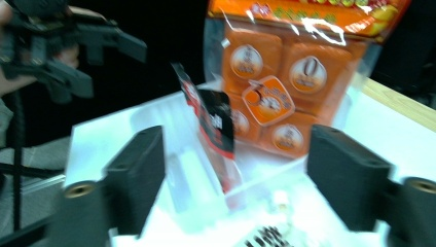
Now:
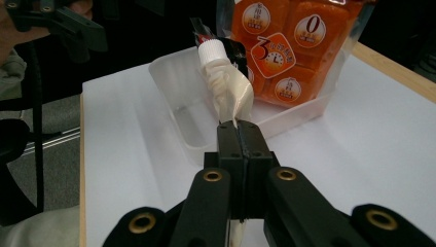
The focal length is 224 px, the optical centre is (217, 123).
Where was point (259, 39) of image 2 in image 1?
[251, 83]
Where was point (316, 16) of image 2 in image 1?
[313, 59]
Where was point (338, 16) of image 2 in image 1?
[339, 59]
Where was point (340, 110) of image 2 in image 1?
hidden
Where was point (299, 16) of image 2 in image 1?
[294, 59]
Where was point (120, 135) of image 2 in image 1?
hidden
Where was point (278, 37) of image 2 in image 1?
[272, 81]
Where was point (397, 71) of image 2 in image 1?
[416, 110]
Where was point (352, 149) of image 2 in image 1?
hidden
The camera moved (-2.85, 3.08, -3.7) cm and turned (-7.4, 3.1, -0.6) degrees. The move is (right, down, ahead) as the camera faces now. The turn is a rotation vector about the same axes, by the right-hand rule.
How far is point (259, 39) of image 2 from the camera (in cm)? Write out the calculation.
Same point in image 1: (251, 83)
Lens distortion: small
Corrected for the turn = (251, 83) rotated by (7.4, -3.1, 0.6) degrees = (240, 53)
Shift in x = 240 - 259 = -19 px
Pixels from centre = 240 - 217 = 23 px
Depth = (focal length * move right - pixels from centre * move ahead) / shift = (224 * (-2.85) - 23 * (-3.7)) / (-19) = (-638.4 - (-85.1)) / (-19) = -553.3 / (-19) = 29.1 cm
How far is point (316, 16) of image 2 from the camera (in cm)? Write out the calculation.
Same point in image 1: (313, 59)
Lens distortion: small
Corrected for the turn = (313, 59) rotated by (7.4, -3.1, 0.6) degrees = (304, 29)
Shift in y = 29 - 16 = 13 px
Pixels from centre = 29 - 123 = -94 px
Depth = (focal length * move down - pixels from centre * move ahead) / shift = (224 * 3.08 - (-94) * (-3.7)) / 13 = (689.92 - 347.8) / 13 = 342.12 / 13 = 26.3 cm
